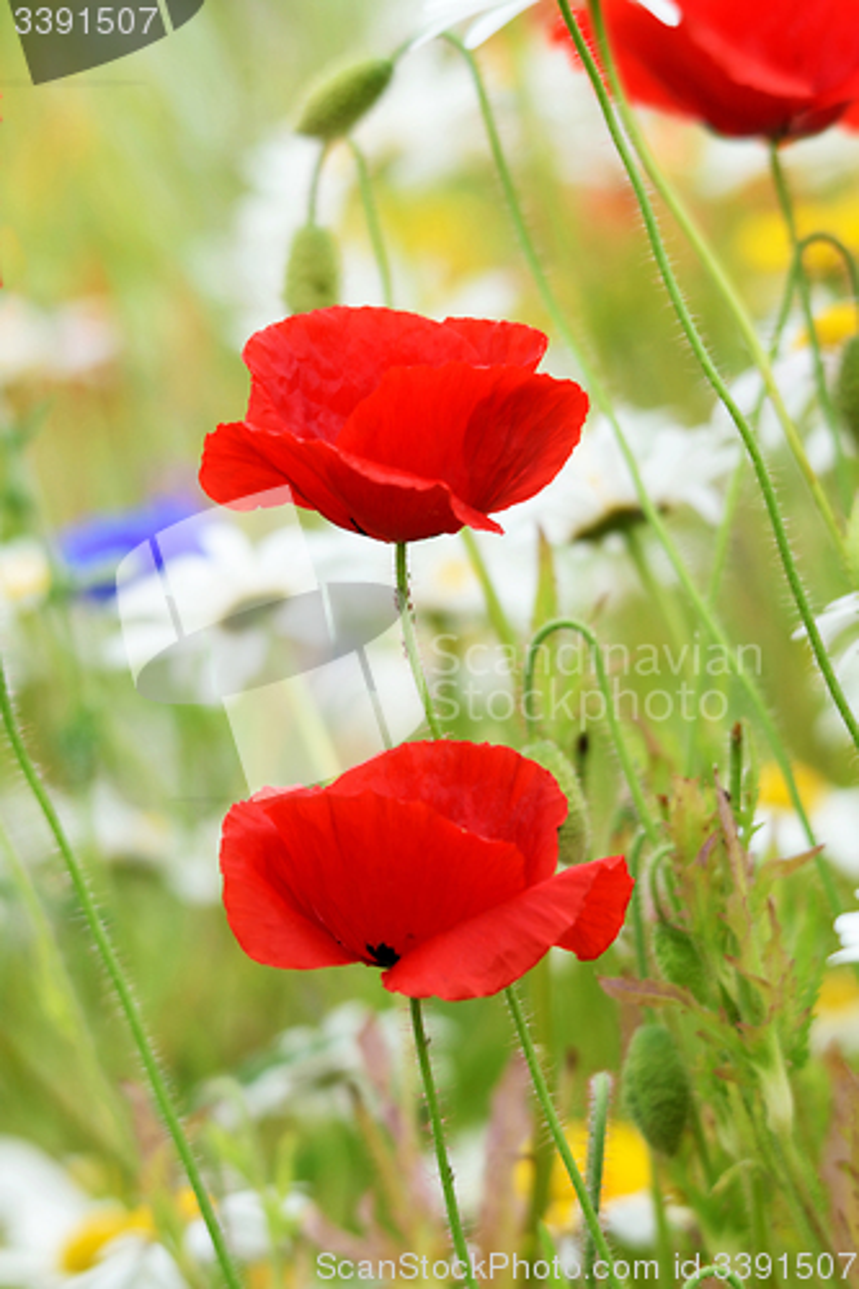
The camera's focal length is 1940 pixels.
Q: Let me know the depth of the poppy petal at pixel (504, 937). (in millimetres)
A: 286 mm
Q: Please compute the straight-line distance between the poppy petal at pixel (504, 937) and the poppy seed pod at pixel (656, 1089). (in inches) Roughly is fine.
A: 4 in
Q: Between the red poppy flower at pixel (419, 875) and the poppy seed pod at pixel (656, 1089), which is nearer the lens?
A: the red poppy flower
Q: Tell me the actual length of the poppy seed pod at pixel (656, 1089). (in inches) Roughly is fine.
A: 1 in
